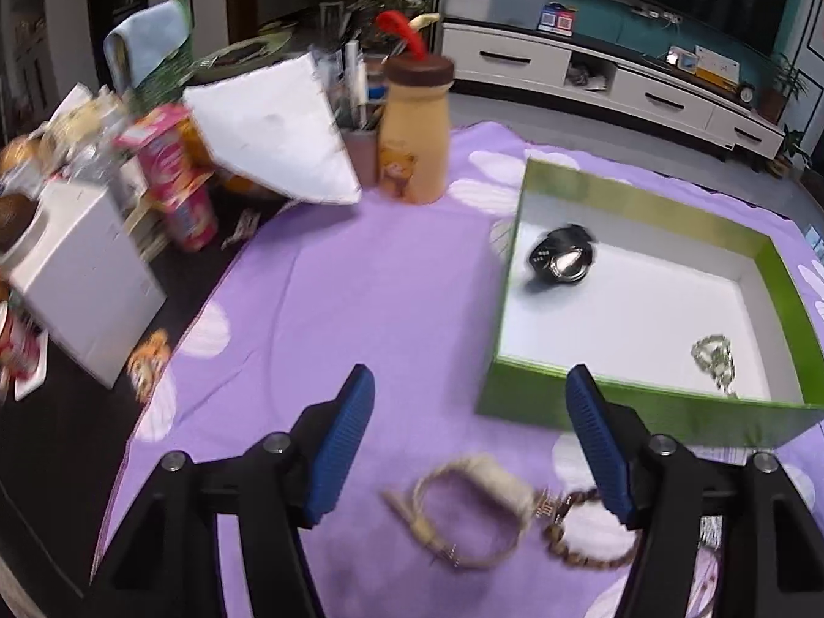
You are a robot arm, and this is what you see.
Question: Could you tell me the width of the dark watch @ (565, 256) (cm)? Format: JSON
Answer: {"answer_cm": 5.7}

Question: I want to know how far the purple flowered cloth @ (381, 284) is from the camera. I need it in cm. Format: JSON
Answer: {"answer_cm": 29.2}

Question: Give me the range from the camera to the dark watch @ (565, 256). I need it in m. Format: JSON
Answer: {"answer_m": 0.296}

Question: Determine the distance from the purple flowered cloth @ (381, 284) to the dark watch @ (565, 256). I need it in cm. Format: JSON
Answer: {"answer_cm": 14.8}

